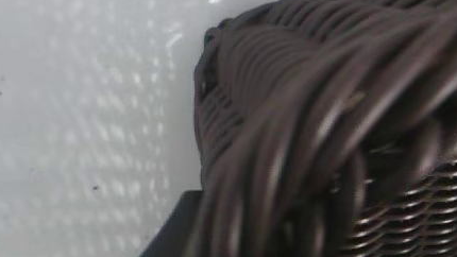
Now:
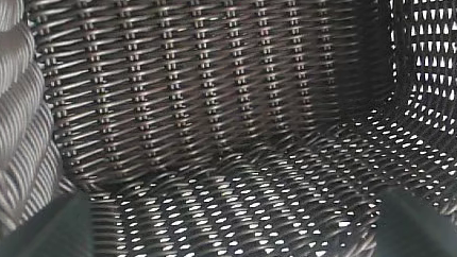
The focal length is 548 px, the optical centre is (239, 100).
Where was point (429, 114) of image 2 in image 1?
out of view
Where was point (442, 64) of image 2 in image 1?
out of view
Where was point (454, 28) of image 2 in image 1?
out of view
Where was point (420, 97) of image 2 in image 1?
out of view
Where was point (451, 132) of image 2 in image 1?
out of view
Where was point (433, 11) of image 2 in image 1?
out of view
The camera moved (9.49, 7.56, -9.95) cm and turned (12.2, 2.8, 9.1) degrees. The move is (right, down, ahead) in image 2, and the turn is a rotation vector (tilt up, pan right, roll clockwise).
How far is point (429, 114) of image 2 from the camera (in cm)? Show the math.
Same point in image 1: out of view, so can't triangulate
Depth ≈ 35.1 cm
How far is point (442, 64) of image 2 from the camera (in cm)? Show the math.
Same point in image 1: out of view, so can't triangulate
Depth ≈ 33.8 cm
